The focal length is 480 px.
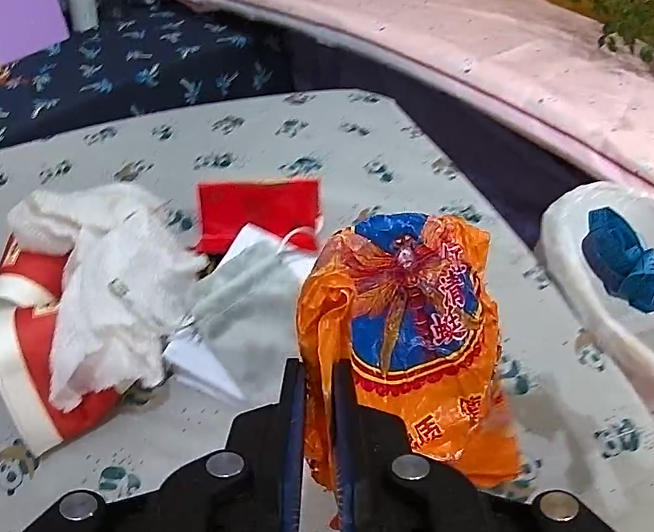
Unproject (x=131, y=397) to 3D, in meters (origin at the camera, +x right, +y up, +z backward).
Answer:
(-0.118, -0.081, -0.267)

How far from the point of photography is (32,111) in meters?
0.566

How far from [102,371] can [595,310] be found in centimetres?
33.0

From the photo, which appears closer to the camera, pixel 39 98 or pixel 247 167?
pixel 247 167

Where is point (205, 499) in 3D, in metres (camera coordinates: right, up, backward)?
(-0.019, -0.036, -0.067)

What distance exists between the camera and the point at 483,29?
0.708 metres

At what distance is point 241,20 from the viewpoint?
2.751 feet

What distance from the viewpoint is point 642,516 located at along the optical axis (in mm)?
217

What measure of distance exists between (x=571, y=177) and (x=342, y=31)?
1.259 feet

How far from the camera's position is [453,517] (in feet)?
0.209

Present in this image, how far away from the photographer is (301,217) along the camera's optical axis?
1.182 feet

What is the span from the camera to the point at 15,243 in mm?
296

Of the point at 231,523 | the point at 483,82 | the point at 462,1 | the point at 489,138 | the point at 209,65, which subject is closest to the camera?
the point at 231,523

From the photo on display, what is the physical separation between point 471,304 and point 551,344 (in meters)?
0.184

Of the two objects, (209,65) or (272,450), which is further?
(209,65)

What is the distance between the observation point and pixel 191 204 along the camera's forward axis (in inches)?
15.45

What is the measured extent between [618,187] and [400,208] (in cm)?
24.6

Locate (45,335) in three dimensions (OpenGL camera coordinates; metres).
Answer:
(-0.160, -0.041, -0.237)

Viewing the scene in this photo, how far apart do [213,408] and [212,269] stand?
97mm

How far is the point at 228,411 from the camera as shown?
268mm

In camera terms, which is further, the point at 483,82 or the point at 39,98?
the point at 39,98

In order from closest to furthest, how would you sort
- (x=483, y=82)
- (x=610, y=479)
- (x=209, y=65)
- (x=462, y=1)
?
1. (x=610, y=479)
2. (x=483, y=82)
3. (x=209, y=65)
4. (x=462, y=1)

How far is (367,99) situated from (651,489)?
0.501 metres
